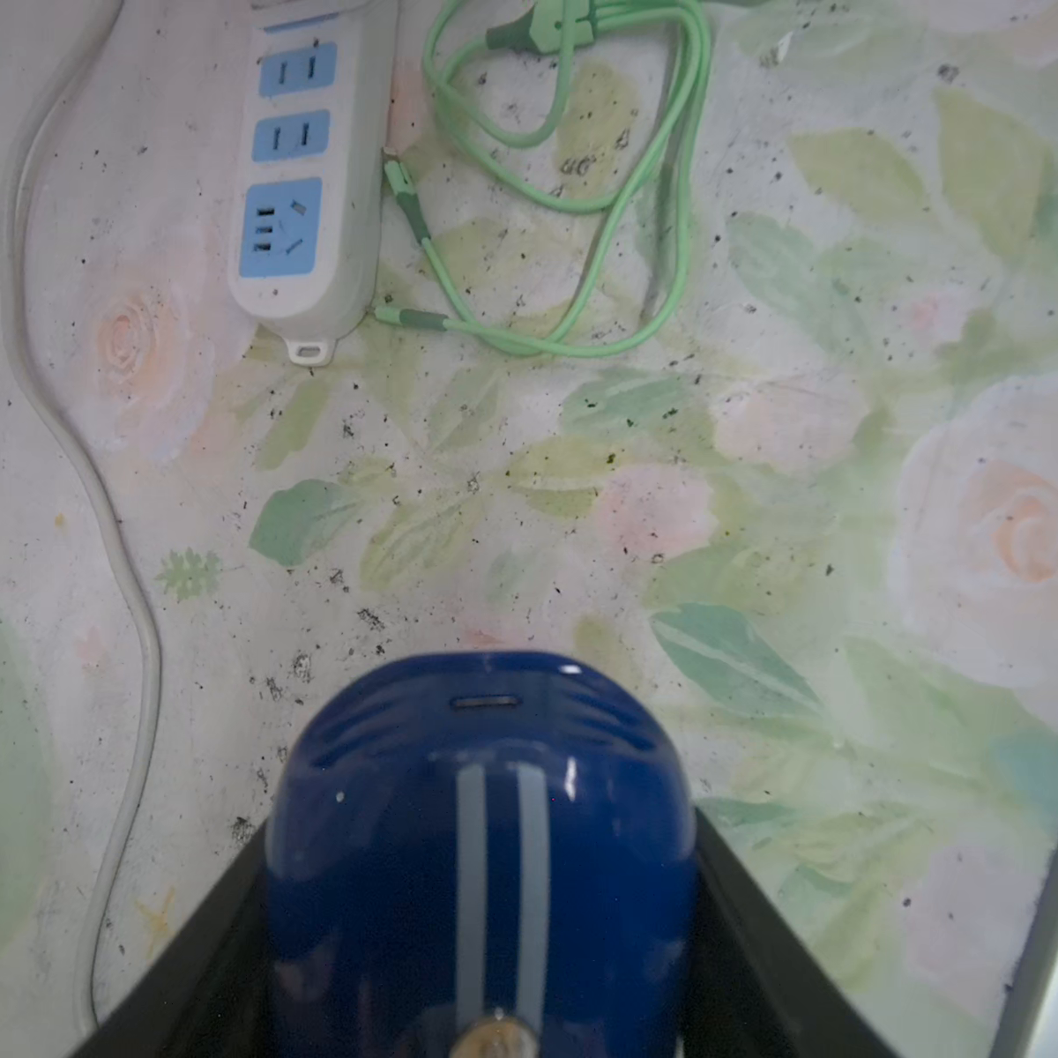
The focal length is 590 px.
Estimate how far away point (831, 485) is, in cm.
18.0
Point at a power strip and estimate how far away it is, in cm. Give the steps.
Location: (315, 115)
Edge pixels: (237, 174), (380, 185)
Apparent size = sqrt((380 - 237)^2 + (185 - 174)^2) = 143 px
Actual size: about 5.4 cm
Depth = focal length * actual size / apparent size = 590 * 5.4 / 143 = 22.3 cm
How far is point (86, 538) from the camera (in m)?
0.281
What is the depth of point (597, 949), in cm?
6.5
